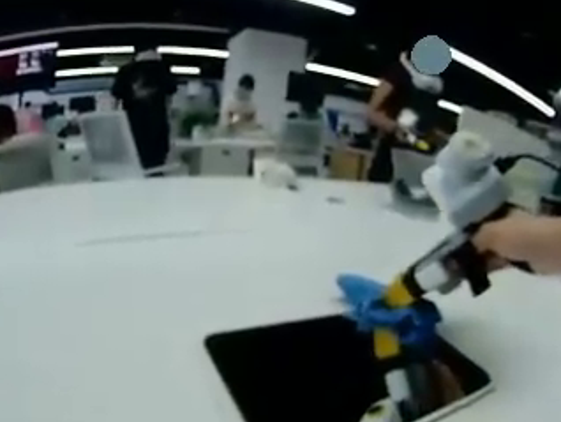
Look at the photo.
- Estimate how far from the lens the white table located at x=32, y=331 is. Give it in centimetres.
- 28.5cm
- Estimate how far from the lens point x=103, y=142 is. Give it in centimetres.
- 182.2cm
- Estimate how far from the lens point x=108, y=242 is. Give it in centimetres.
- 54.0cm
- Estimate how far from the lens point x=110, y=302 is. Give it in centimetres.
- 35.6cm
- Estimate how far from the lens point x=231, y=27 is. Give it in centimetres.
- 514.5cm
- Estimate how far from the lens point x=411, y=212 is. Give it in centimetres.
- 100.1cm
